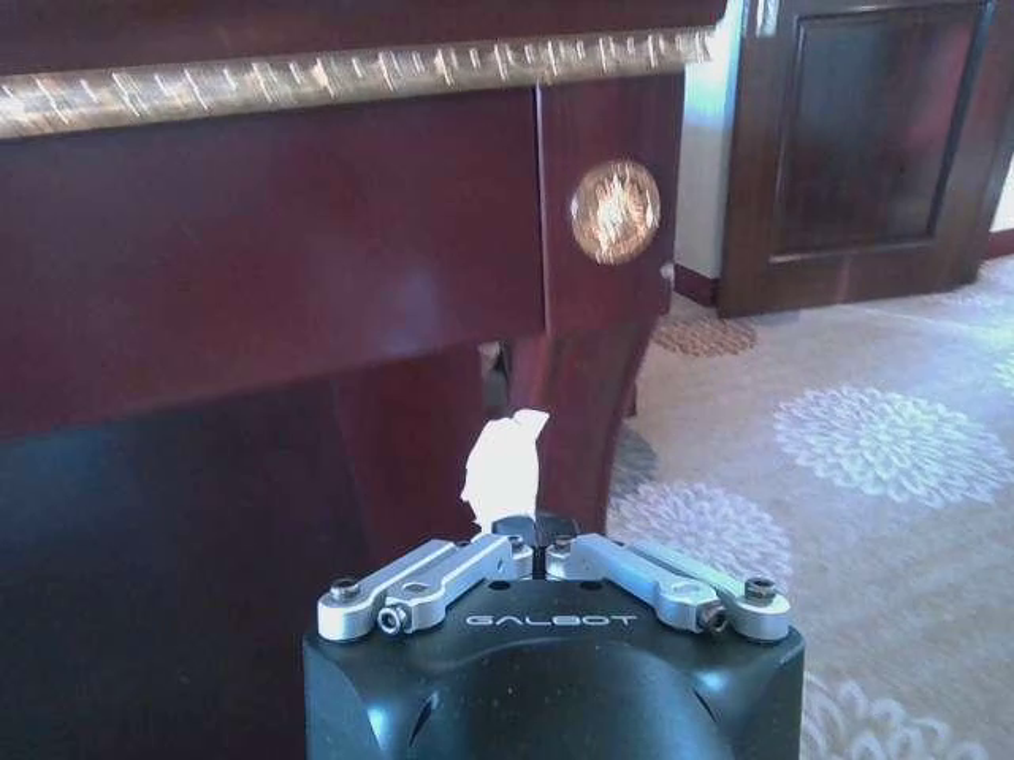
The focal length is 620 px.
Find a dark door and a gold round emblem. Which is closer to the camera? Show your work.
Dark door: pixel (865, 143), depth ≈ 169.8 cm
Gold round emblem: pixel (617, 211), depth ≈ 27.6 cm
Compare the depths: 27.6 < 169.8
Closer: gold round emblem
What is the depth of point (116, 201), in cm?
21.4
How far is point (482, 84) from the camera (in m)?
0.235
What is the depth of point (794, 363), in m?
1.607
